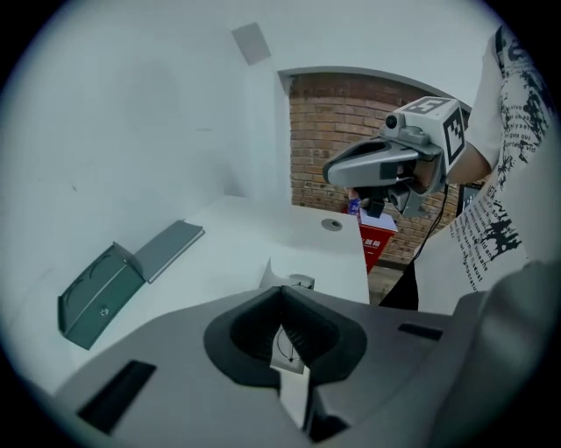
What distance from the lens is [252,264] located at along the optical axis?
0.300m

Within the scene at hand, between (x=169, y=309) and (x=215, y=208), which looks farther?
(x=215, y=208)

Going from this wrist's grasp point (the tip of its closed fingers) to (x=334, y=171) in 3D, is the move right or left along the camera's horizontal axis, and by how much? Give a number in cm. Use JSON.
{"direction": "right", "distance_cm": 4.9}

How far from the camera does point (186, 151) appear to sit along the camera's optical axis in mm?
397

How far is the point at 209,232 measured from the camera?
0.398 m

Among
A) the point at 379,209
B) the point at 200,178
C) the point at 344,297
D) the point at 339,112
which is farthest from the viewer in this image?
the point at 379,209

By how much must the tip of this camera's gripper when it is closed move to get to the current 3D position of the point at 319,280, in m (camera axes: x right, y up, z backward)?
(0.075, -0.070, -0.153)

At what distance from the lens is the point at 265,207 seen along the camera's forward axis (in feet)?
1.728

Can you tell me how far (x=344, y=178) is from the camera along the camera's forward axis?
13.2 centimetres

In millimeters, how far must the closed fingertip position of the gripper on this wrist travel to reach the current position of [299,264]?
198

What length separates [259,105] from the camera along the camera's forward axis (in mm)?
619

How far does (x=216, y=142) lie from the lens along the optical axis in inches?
20.43

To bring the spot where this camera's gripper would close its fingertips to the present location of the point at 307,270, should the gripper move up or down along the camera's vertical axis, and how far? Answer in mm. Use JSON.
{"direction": "down", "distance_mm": 55}

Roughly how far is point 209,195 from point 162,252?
33.6 centimetres

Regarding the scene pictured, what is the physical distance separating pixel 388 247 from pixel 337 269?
1.205 m

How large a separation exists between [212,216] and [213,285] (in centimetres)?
30.3

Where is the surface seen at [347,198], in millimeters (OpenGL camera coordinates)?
(529, 198, -974)

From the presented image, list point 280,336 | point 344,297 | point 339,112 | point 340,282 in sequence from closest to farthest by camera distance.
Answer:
point 280,336 < point 344,297 < point 340,282 < point 339,112

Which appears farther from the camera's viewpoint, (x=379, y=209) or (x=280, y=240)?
(x=379, y=209)

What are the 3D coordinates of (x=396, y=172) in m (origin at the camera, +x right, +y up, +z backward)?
(0.121, 0.053, -0.107)

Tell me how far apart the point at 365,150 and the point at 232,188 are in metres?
0.681

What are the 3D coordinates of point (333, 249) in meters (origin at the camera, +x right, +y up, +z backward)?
(0.141, -0.072, -0.335)

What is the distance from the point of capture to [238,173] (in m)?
0.722

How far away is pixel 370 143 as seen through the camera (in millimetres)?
143

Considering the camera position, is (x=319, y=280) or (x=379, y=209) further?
(x=379, y=209)

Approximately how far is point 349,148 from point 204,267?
0.371 m

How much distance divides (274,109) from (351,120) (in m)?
0.494
